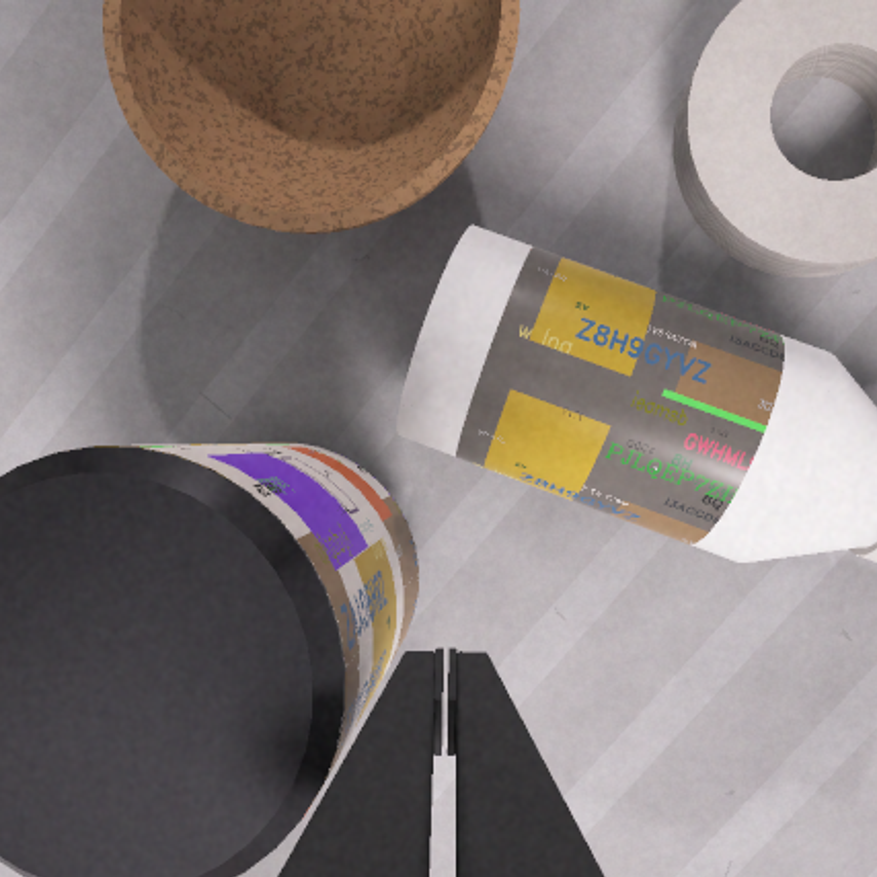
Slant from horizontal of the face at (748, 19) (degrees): 0
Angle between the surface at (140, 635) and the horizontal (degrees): 0
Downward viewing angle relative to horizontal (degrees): 85
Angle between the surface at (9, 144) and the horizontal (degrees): 0
